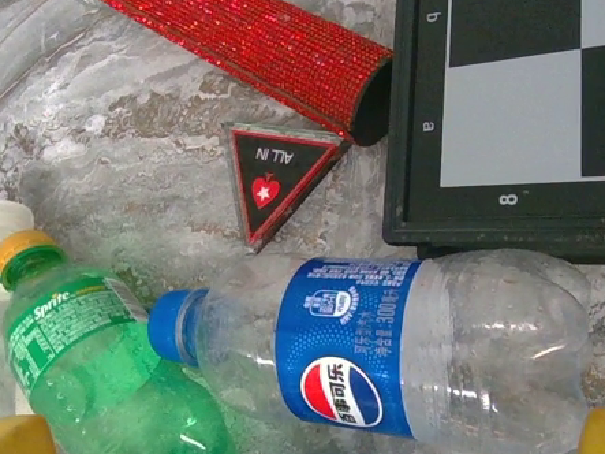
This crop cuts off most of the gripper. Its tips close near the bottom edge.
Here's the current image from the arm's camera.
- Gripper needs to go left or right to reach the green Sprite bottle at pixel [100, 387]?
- Pretty sure it's left.
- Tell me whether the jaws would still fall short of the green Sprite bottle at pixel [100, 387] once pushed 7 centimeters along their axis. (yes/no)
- Yes.
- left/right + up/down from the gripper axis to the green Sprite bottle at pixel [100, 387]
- The gripper should go 8.3 centimeters left and 6.8 centimeters down.
